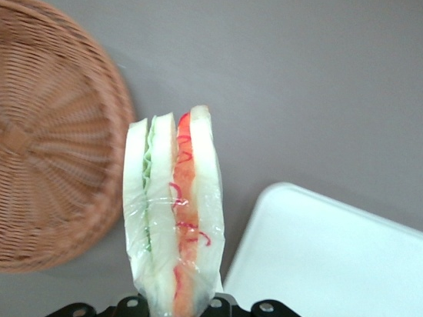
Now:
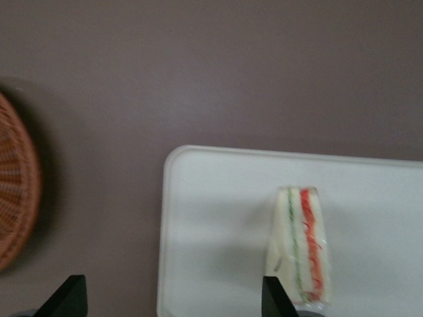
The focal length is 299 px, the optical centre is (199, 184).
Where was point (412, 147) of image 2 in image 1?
out of view
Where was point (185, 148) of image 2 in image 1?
[287, 186]
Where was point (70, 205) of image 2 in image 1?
hidden
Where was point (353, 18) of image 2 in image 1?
out of view
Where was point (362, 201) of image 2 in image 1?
out of view
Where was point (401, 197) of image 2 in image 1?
out of view
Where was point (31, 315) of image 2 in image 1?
on the gripper
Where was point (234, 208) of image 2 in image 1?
[311, 257]
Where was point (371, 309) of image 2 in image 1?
out of view
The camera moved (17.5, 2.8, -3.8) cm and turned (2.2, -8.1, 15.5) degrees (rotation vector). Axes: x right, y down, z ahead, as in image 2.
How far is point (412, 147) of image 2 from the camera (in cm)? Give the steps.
Match in image 1: out of view, so can't triangulate
Depth by eye ≈ 37.5 cm
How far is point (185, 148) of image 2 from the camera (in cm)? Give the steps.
Match in image 1: (287, 186)
Lens distortion: small
With the camera's turn undone = (287, 186) rotated by (-2.2, 8.1, -15.5) degrees = (333, 167)
Shift in x = 333 − 185 = 148 px
Pixels from centre = 333 − 199 = 134 px
Depth = (focal length × move right − pixels from centre × move ahead) / shift = (299 × 17.5 − 134 × (-3.8)) / 148 = (5232.5 − (-509.2)) / 148 = 5741.7 / 148 = 38.8 cm
